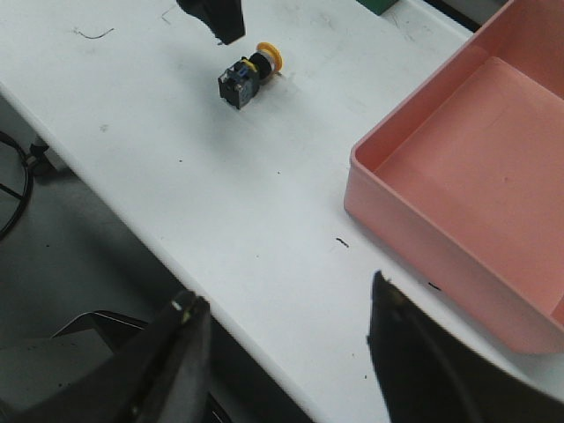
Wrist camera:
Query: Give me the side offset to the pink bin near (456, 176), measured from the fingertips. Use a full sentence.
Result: The lateral move that lines the hand up with the pink bin near (456, 176) is 18.7 cm right.
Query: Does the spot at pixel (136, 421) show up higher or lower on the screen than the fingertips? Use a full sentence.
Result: The spot at pixel (136, 421) is lower in the image.
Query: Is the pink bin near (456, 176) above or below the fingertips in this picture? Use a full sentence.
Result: In the picture, the pink bin near (456, 176) is above the fingertips.
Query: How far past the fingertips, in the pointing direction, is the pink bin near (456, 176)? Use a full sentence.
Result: The remaining forward travel before the fingers are even with the pink bin near (456, 176) is 35.5 cm.
